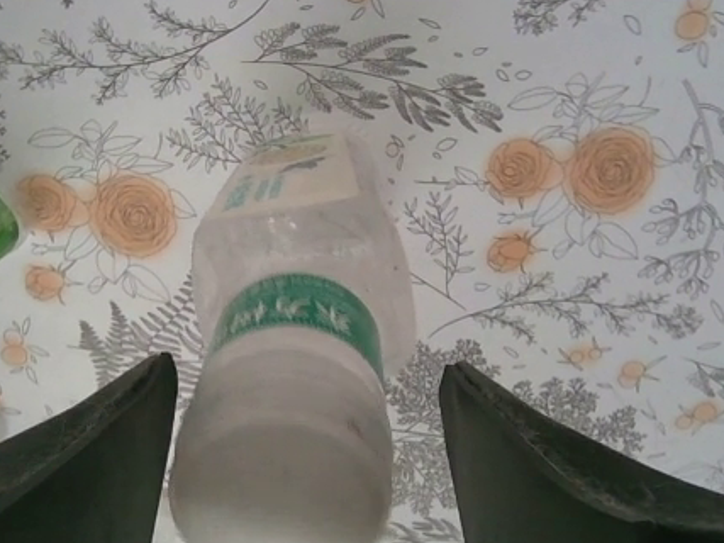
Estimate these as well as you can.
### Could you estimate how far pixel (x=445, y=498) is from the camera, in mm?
365 millimetres

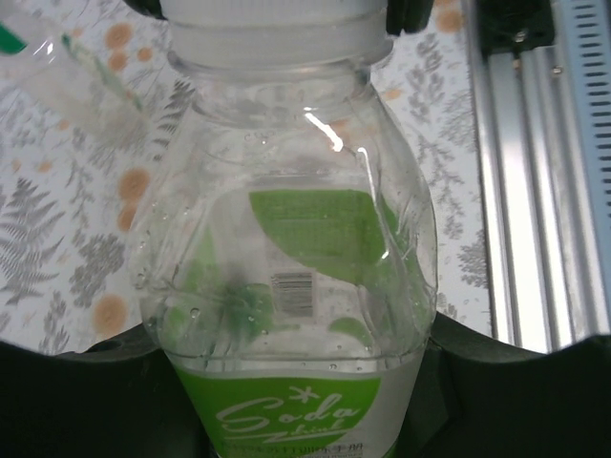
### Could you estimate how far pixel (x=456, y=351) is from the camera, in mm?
66 millimetres

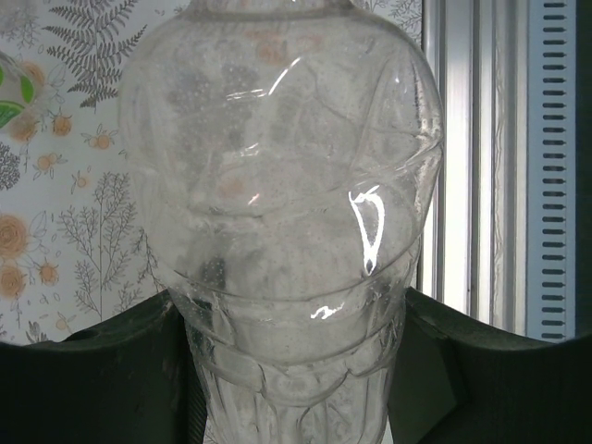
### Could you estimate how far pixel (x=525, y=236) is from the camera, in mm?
310 millimetres

